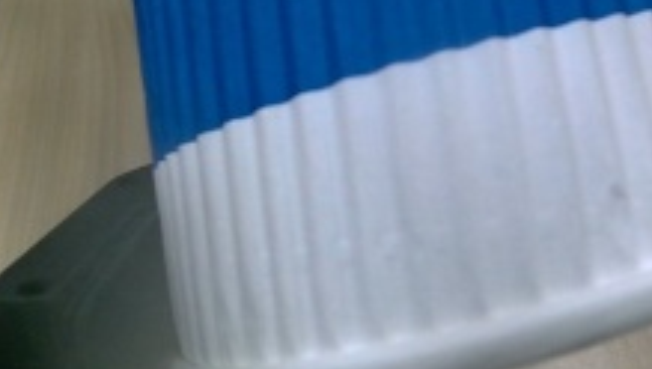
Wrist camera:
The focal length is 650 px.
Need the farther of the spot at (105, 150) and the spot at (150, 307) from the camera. the spot at (105, 150)
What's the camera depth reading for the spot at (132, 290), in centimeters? around 7.1 centimetres
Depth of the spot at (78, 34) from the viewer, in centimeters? around 28.4 centimetres
